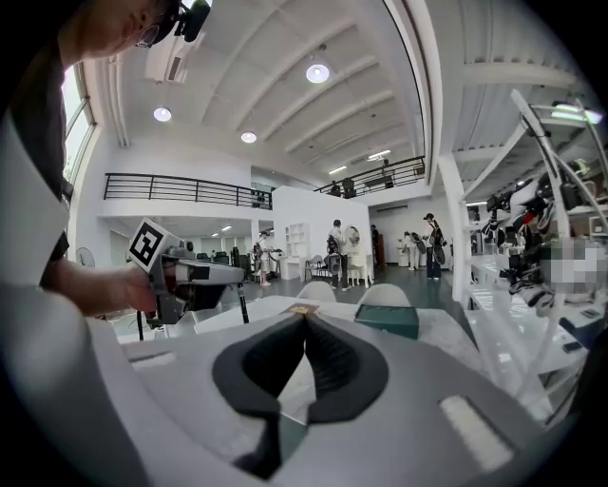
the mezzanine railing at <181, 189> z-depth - 3.97 m.
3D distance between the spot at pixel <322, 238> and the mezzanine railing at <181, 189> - 5.23 m.
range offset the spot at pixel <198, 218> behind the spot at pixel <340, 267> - 0.80 m.
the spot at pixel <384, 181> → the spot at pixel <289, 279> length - 5.21 m.
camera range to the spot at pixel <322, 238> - 4.64 m.
